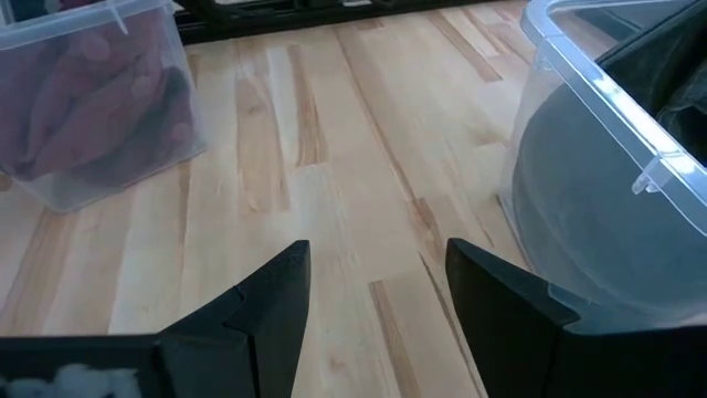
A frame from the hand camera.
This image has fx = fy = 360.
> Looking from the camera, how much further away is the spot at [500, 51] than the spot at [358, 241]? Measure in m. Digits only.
0.181
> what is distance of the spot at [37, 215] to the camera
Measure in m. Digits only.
0.307
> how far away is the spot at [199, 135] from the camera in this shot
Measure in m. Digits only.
0.338
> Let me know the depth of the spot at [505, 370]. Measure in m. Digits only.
0.075
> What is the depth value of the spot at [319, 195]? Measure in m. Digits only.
0.312
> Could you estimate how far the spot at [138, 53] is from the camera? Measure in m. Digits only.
0.257
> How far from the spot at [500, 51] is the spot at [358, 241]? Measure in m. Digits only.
0.343
